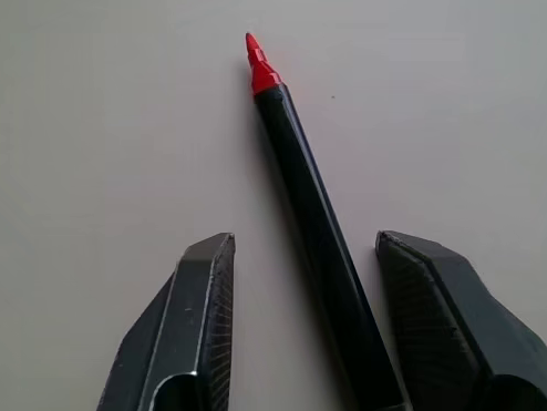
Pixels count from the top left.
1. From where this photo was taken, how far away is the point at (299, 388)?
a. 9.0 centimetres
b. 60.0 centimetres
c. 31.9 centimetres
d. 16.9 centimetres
a.
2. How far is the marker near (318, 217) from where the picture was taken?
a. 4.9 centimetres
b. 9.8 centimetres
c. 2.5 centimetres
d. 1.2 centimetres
b.
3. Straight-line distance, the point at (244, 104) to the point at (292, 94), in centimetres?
1.4 centimetres.
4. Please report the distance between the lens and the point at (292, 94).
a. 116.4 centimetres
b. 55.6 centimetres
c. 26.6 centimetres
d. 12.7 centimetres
d.
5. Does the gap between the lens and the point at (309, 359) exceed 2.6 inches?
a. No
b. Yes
b.
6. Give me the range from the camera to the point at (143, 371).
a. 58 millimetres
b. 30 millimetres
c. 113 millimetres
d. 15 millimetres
a.
